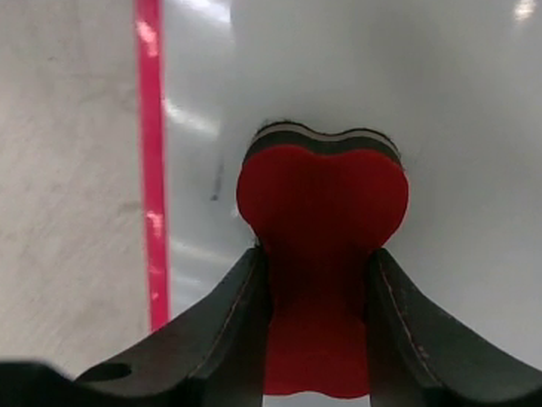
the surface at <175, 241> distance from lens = 0.16 m
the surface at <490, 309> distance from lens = 0.16 m
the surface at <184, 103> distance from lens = 0.14 m
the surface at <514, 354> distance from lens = 0.17 m
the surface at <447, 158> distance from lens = 0.14 m
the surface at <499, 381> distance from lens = 0.07 m
